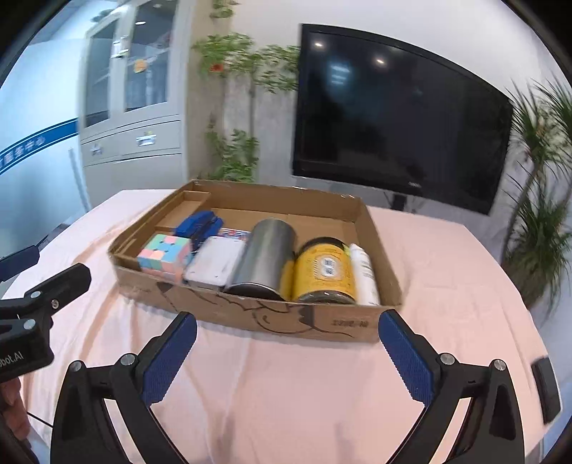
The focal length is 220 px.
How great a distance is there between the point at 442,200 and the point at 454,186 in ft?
0.31

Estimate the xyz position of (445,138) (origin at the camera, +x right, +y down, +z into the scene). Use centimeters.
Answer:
(71.7, -47.2, 69.8)

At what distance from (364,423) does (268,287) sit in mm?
222

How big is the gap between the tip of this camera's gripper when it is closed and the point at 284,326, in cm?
16.1

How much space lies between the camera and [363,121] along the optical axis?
0.76m

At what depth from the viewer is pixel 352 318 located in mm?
252

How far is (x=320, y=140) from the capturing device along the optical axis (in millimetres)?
842

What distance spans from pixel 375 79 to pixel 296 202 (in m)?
0.65

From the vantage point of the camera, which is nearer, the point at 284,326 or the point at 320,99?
the point at 284,326

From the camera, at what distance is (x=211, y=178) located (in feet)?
3.39

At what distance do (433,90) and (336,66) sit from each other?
0.43 m

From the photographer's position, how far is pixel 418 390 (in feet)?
0.20

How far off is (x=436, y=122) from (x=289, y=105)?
0.71 meters

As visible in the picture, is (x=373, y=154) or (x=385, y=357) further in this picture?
(x=373, y=154)

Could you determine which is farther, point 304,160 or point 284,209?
point 304,160

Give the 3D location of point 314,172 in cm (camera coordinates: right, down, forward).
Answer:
(12.9, -31.6, 93.3)

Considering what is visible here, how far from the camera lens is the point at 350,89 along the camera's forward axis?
27.18 inches

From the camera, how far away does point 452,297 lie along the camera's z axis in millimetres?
366

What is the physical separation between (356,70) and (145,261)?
0.94 meters

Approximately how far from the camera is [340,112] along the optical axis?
0.76m

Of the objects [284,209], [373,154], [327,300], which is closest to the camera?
[327,300]

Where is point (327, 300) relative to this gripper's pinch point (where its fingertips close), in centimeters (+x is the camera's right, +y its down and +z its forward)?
(5.1, 3.4, 13.3)

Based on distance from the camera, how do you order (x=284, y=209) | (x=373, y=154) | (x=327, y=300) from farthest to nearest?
(x=373, y=154) > (x=284, y=209) > (x=327, y=300)

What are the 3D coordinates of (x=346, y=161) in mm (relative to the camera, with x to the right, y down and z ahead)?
(266, -354, 877)

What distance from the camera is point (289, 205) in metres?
0.58

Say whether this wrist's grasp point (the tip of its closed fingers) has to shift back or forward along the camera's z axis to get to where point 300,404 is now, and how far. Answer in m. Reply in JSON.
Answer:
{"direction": "forward", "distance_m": 0.090}

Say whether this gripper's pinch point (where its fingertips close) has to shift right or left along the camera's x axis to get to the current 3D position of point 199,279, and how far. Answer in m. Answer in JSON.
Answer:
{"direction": "left", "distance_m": 0.116}
